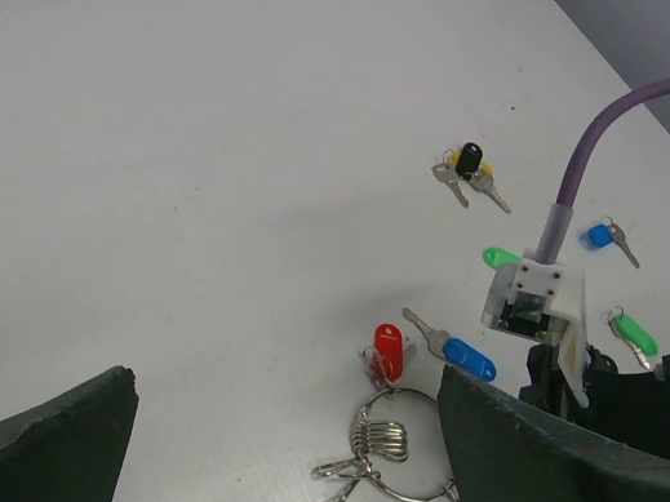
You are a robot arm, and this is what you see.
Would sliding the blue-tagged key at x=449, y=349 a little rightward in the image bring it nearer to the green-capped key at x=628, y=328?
yes
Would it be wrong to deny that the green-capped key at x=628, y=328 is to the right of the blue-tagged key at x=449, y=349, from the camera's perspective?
yes
